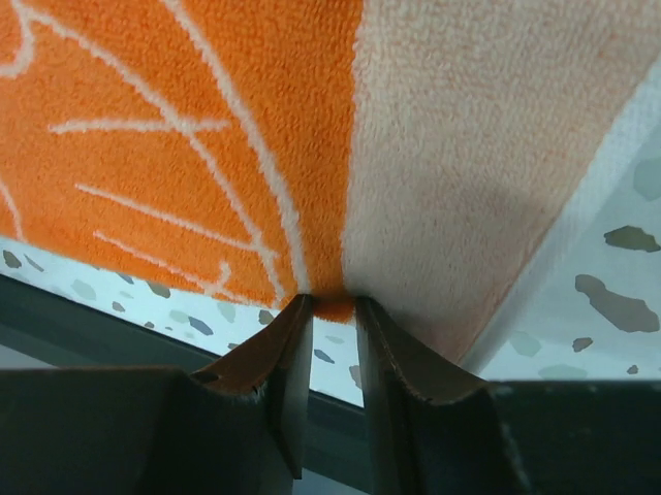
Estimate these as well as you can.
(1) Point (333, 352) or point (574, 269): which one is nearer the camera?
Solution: That would be point (574, 269).
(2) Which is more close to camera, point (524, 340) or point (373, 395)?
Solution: Point (373, 395) is closest.
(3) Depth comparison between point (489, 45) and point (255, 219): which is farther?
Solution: Probably point (255, 219).
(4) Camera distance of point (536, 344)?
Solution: Depth: 0.144 m.
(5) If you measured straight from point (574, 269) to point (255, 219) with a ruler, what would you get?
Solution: Straight line: 0.097 m.
